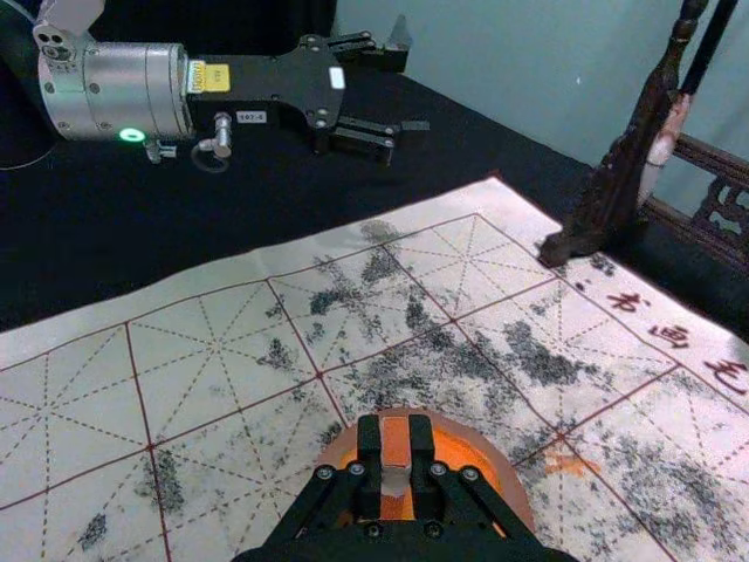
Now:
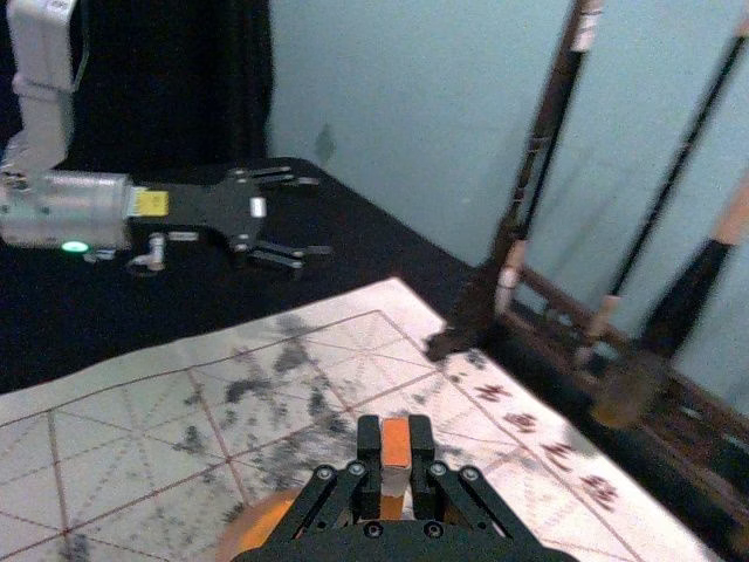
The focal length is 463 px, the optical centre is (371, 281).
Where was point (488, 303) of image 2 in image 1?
[626, 191]
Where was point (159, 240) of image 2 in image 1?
[225, 121]
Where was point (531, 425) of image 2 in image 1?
[686, 340]
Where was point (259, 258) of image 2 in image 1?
[343, 136]
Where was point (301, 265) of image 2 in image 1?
[394, 144]
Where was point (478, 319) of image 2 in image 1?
[609, 213]
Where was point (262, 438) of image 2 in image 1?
[355, 352]
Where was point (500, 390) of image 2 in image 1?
[639, 299]
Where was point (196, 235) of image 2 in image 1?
[265, 116]
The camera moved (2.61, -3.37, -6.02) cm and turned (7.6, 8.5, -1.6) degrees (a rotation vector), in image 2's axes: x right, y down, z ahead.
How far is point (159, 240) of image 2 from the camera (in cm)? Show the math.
In image 1: (225, 121)
Lens distortion: small
With the camera's turn undone = (225, 121) rotated by (-7.6, -8.5, 1.6) degrees = (156, 175)
Disparity in y = 175 - 240 = -65 px
Pixels from centre = 175 - 281 = -106 px
Depth = (focal length × move down - pixels from centre × move ahead) / disparity = (463 × (-3.37) - (-106) × (-6.02)) / (-65) = (-1560.31 - 638.12) / (-65) = -2198.43 / (-65) = 33.8 cm
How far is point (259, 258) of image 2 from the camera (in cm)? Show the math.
In image 1: (343, 136)
Lens distortion: small
With the camera's turn undone = (343, 136) rotated by (-7.6, -8.5, 1.6) degrees = (278, 197)
Disparity in y = 197 - 258 = -61 px
Pixels from centre = 197 - 281 = -84 px
Depth = (focal length × move down - pixels from centre × move ahead) / disparity = (463 × (-3.37) - (-84) × (-6.02)) / (-61) = (-1560.31 - 505.68) / (-61) = -2065.99 / (-61) = 33.9 cm
